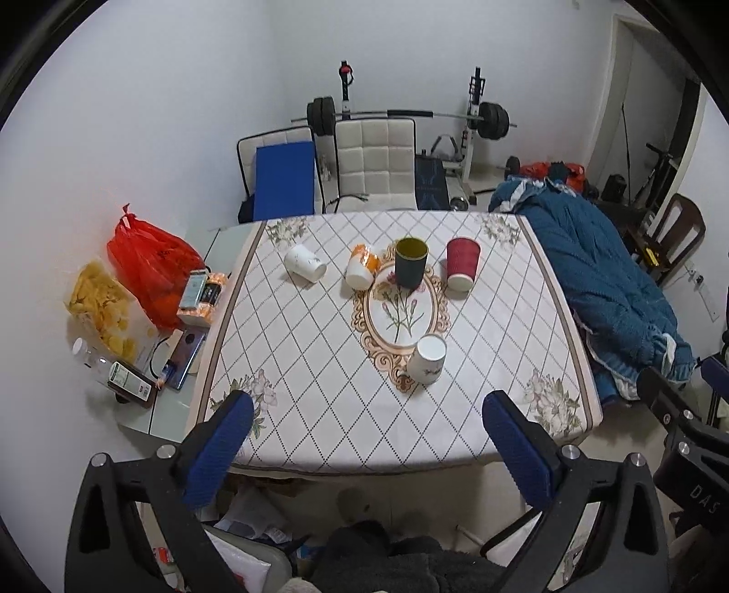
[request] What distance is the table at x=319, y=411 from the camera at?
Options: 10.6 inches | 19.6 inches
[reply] 19.6 inches
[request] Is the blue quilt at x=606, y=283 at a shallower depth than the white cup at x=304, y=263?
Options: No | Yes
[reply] No
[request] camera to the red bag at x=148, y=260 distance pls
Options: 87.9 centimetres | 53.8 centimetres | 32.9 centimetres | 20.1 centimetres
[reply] 53.8 centimetres
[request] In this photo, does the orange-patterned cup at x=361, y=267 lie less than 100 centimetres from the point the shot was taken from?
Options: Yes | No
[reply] Yes
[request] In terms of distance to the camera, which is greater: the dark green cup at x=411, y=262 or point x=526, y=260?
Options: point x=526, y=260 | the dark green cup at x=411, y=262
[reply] point x=526, y=260
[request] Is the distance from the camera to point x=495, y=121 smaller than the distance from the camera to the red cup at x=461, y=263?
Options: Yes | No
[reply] No
